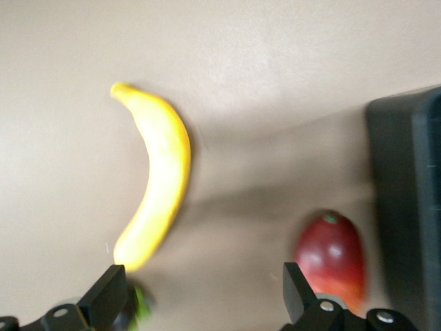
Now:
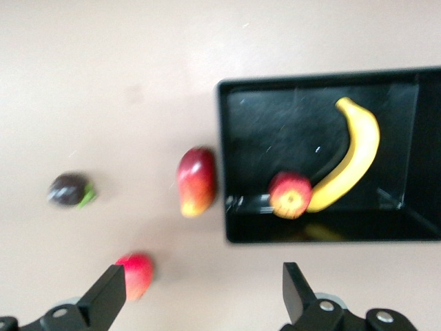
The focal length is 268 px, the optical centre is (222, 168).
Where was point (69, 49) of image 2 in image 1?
[78, 82]
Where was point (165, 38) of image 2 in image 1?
[238, 33]
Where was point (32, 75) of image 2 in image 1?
[26, 135]
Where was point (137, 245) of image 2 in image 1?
out of view
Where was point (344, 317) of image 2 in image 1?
on the gripper
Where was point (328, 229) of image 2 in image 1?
out of view
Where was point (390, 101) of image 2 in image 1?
out of view
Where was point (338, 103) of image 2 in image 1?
out of view
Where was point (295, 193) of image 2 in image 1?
out of view
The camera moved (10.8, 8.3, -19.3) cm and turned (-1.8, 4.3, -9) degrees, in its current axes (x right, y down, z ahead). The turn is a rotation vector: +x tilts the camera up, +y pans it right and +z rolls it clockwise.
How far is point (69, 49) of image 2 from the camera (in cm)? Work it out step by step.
In image 1: (78, 82)
Lens distortion: small
With the camera's turn undone = (78, 82) rotated by (1.8, -4.3, 9) degrees = (66, 44)
Shift in y = 44 - 49 = -5 px, too small to triangulate
Depth ≈ 43.9 cm
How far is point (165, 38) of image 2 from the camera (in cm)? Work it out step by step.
In image 1: (238, 33)
Lens distortion: small
With the camera's turn undone = (238, 33) rotated by (1.8, -4.3, 9) degrees = (240, 26)
Shift in x = 240 - 165 = 75 px
Pixels from centre = 240 - 222 = 18 px
Depth = (focal length * move right - pixels from centre * move ahead) / shift = (268 * 10.8 - 18 * (-19.3)) / 75 = (2894.4 - (-347.4)) / 75 = 3241.8 / 75 = 43.2 cm
